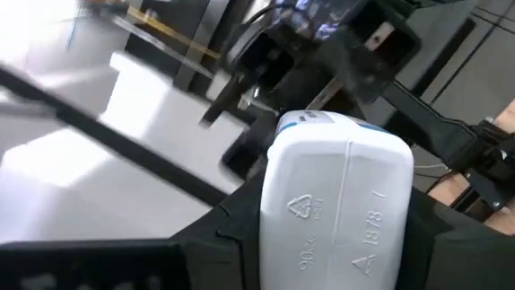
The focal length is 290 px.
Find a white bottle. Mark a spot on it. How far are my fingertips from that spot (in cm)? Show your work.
Where the fingertips would meet: at (321, 177), depth ≈ 10.9 cm
White bottle: at (336, 196), depth ≈ 7.5 cm
Ahead = object depth - fingertip depth = 7.5 - 10.9 = -3.4 cm
Right of the fingertips ≈ 0.0 cm
Down from the fingertips ≈ -0.1 cm
Distance = sqrt(ahead^2 + right^2 + down^2) = sqrt((-3.4)^2 + 0.0^2 + (-0.1)^2) = 3.4 cm
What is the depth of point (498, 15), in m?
2.638
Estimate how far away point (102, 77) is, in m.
3.301
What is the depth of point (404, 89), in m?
0.578
